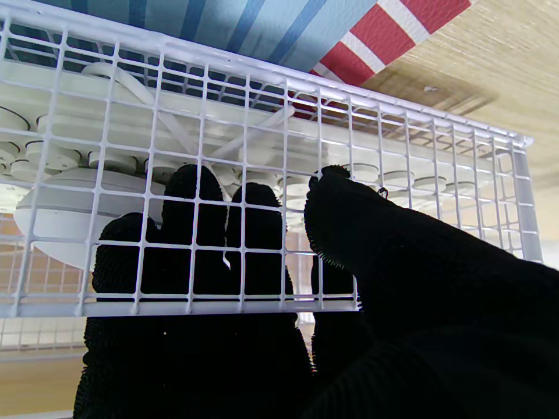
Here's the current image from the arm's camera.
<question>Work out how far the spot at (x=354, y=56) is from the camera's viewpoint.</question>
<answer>12.8 cm</answer>
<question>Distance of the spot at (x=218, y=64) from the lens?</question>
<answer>11.1 cm</answer>
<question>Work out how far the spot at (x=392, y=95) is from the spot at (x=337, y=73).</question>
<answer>3.2 cm</answer>
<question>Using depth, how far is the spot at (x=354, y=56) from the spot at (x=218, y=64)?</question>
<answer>5.6 cm</answer>
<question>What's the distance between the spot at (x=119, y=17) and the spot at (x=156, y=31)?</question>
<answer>1.3 cm</answer>
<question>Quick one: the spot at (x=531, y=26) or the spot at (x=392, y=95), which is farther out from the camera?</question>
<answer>The spot at (x=392, y=95)</answer>
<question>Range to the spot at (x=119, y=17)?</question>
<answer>11.1 cm</answer>
